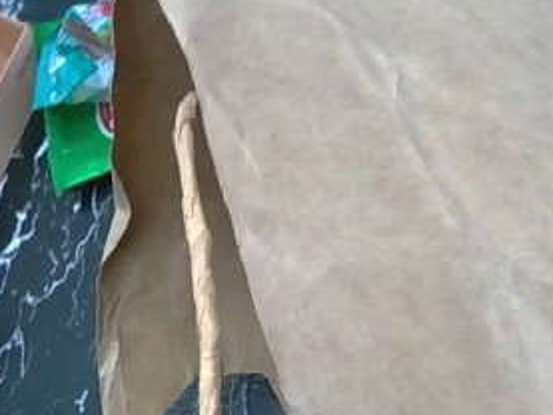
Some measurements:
1. In three-dimensional space, how far apart are the surface at (60, 120) and the surface at (52, 162)?
(A) 4.2 cm
(B) 2.7 cm
(C) 1.8 cm
A
2. In three-dimensional space, how far apart are the surface at (90, 16) and the surface at (76, 378)?
(A) 11.9 cm
(B) 26.1 cm
B
3. In three-dimensional space, how far apart are the surface at (40, 92) and the surface at (192, 414)?
(A) 55.9 cm
(B) 25.8 cm
A
4. How far into the scene is the surface at (40, 92), counting from the camera?
(A) 30.4 cm
(B) 63.2 cm
B
